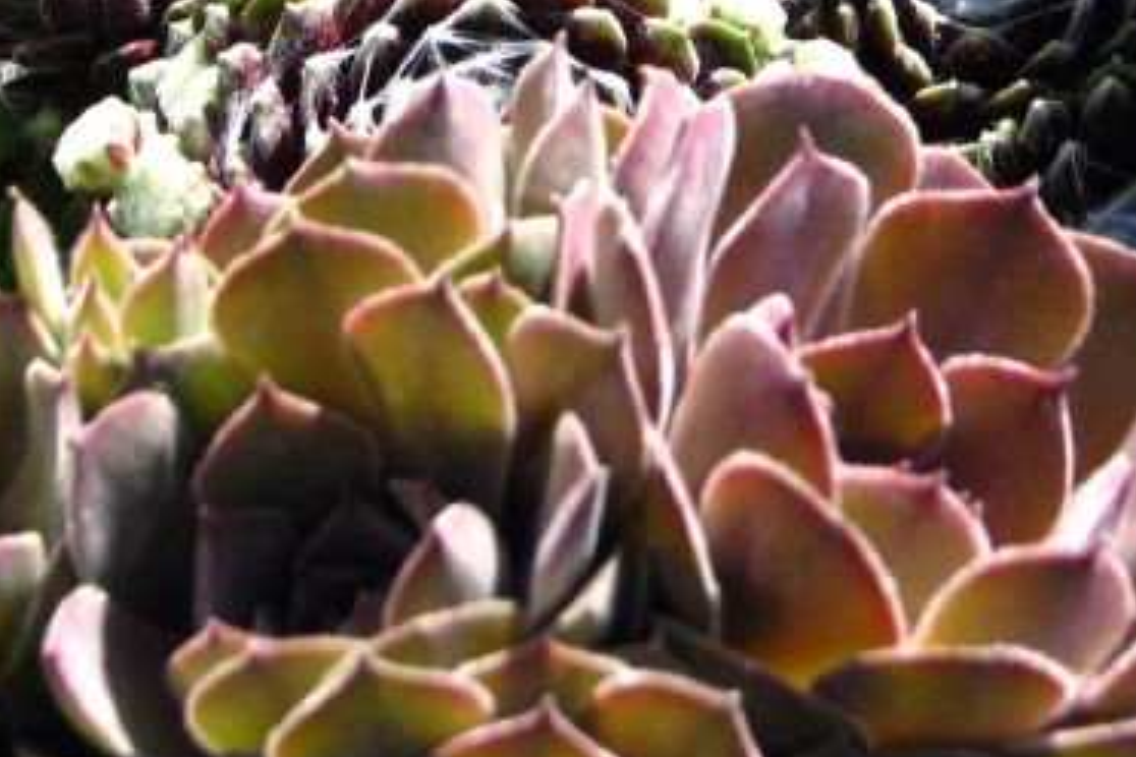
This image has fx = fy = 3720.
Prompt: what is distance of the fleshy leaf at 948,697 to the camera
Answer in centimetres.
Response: Around 23.7 centimeters.

